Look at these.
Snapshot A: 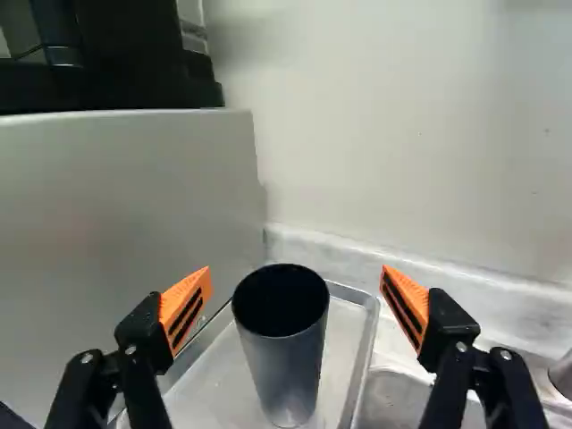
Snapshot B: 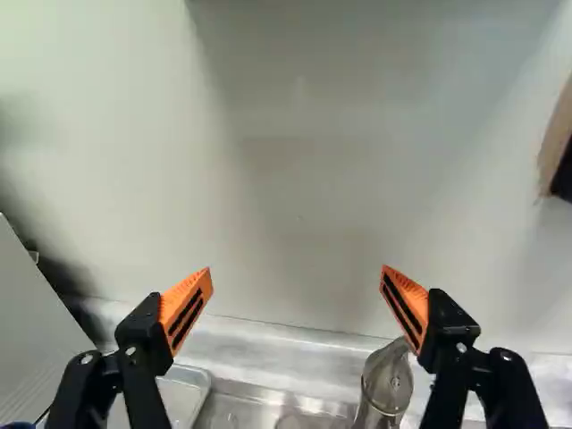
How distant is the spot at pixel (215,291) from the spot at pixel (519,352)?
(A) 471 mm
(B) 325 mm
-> (A)
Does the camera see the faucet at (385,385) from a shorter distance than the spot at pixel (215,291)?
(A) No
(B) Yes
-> (B)
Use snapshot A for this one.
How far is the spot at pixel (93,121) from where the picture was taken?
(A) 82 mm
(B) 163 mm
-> (B)
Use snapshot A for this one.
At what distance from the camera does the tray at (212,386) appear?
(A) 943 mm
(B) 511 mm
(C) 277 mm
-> (C)
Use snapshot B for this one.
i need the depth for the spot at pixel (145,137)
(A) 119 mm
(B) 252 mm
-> (B)
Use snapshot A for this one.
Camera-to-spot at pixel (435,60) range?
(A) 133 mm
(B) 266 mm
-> (B)
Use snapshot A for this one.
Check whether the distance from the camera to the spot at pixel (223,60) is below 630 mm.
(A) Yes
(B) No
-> (A)
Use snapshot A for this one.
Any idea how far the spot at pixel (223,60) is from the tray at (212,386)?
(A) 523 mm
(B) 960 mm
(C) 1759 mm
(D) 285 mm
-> (A)
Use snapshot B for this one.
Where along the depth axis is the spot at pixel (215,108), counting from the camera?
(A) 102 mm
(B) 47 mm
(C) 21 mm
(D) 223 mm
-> (D)
